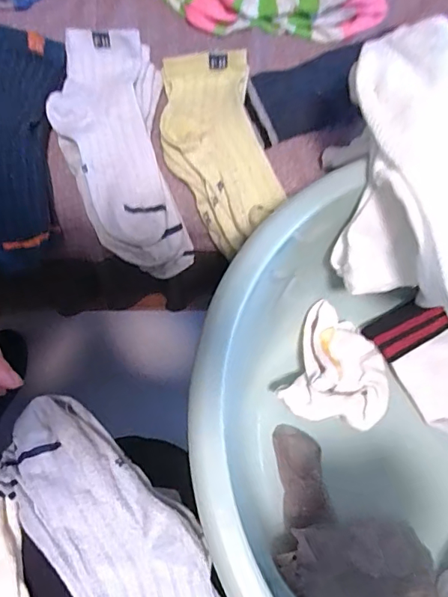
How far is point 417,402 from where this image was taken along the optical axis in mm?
436

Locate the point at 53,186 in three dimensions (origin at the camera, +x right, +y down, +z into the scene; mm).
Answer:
(-154, -100, 418)

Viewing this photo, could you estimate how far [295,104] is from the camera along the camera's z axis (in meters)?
0.451

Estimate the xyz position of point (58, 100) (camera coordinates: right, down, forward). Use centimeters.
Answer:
(-14.0, -16.5, 39.3)

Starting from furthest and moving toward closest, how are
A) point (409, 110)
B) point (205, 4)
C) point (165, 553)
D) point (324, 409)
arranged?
point (205, 4) > point (324, 409) > point (409, 110) > point (165, 553)

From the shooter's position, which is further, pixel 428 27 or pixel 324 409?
pixel 324 409

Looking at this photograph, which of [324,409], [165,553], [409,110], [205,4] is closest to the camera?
[165,553]

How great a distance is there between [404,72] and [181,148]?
171 mm

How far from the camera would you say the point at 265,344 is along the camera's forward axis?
0.431m

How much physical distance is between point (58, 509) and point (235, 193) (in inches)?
10.66

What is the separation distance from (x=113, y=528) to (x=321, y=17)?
18.85 inches

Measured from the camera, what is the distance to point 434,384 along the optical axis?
44.2cm

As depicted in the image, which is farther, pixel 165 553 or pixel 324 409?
pixel 324 409

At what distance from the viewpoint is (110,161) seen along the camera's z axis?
1.304 ft

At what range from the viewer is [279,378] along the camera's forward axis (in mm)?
437

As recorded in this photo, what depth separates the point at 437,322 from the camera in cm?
46.7

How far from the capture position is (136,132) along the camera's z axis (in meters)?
0.411

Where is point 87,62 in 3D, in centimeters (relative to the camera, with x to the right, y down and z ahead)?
(-12.4, -21.2, 42.5)

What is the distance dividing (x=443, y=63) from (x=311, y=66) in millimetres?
170

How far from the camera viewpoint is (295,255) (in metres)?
0.433

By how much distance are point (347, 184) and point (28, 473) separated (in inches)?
11.04

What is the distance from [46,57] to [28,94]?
0.039 metres
